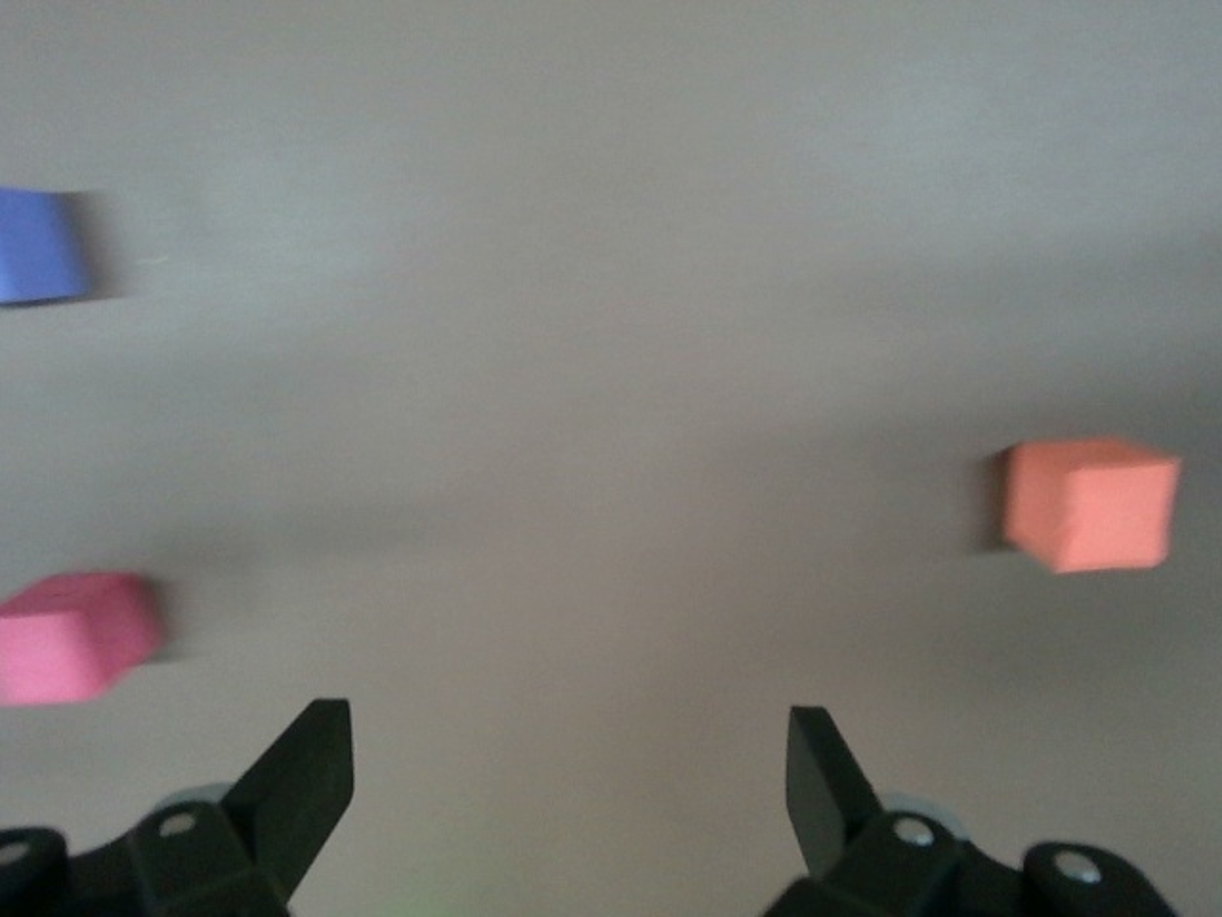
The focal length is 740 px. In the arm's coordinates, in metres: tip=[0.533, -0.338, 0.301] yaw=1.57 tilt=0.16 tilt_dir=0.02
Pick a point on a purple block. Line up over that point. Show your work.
Purple block: pixel (41, 253)
Where the gripper would land: (597, 445)
Error right in the image ≈ -0.311 m
Error up in the image ≈ 0.123 m
Image right, in the arm's axes = (cos(yaw), sin(yaw)) = (cos(1.57), sin(1.57)) = (0.001, 1.000)
Image up, in the arm's axes = (-sin(yaw), cos(yaw)) = (-1.000, 0.001)
Move = error right × image right + error up × image up = -0.311 × (0.001, 1.000) + 0.123 × (-1.000, 0.001) = (-0.123, -0.311) m
New position = tip + move = (0.533, -0.338) + (-0.123, -0.311) = (0.410, -0.649) m
Distance to move = √((-0.123)² + (-0.311)²) = 0.334 m
Lined up before the move (within 0.02 m)? 0.334 ≥ 0.02, so no
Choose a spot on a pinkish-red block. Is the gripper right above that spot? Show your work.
Pinkish-red block: pixel (79, 629)
Where the gripper would land: (597, 445)
Error right in the image ≈ -0.314 m
Error up in the image ≈ -0.096 m
Image right, in the arm's axes = (cos(yaw), sin(yaw)) = (cos(1.57), sin(1.57)) = (0.001, 1.000)
Image up, in the arm's axes = (-sin(yaw), cos(yaw)) = (-1.000, 0.001)
Move = error right × image right + error up × image up = -0.314 × (0.001, 1.000) + (-0.096) × (-1.000, 0.001) = (0.096, -0.314) m
New position = tip + move = (0.533, -0.338) + (0.096, -0.314) = (0.629, -0.652) m
Distance to move = √(0.096² + (-0.314)²) = 0.328 m
Lined up (within 0.02 m)? 0.328 ≥ 0.02, so no
